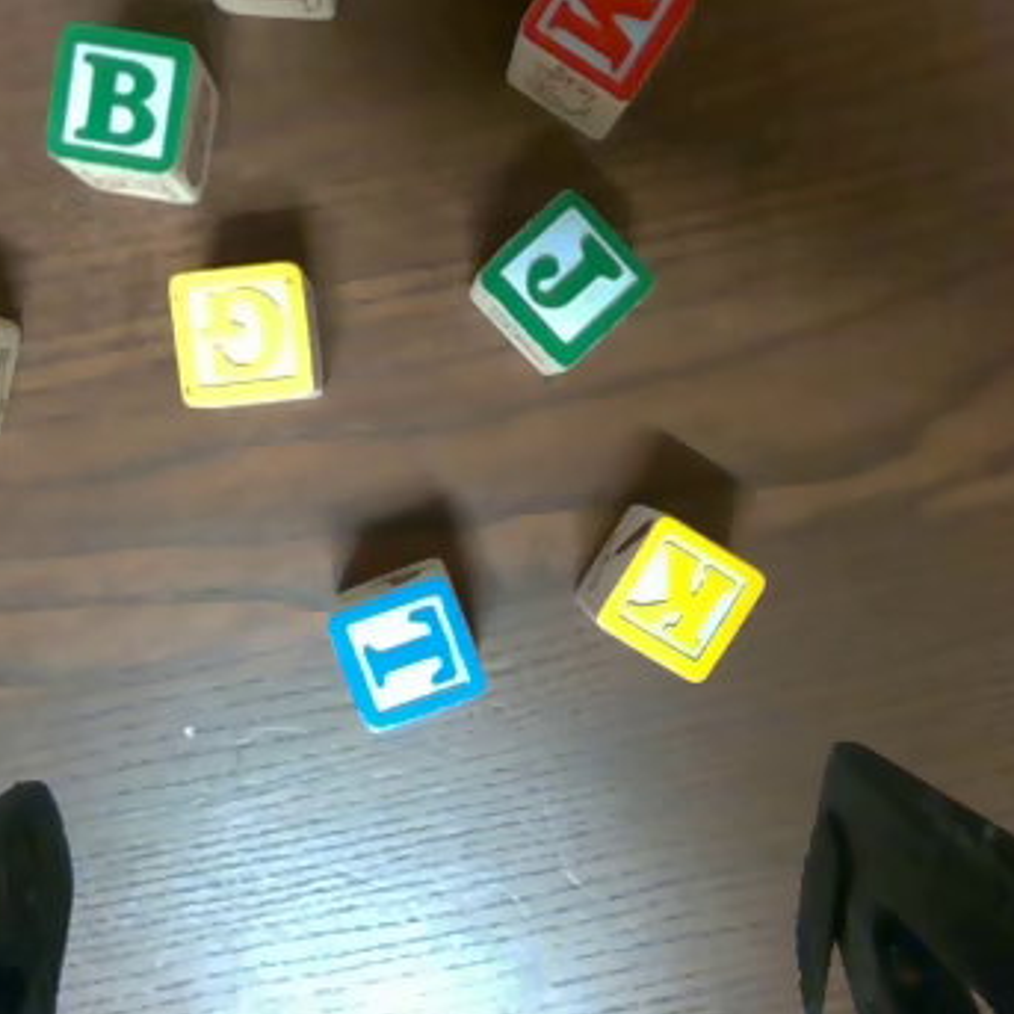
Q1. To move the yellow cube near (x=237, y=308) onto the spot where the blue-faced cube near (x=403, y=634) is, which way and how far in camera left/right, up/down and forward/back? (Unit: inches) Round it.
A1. 1 inch to the right, 3 inches down and 0 inches forward

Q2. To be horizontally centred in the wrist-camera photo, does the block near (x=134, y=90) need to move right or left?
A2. Right

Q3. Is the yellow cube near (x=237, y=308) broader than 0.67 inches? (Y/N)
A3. Y

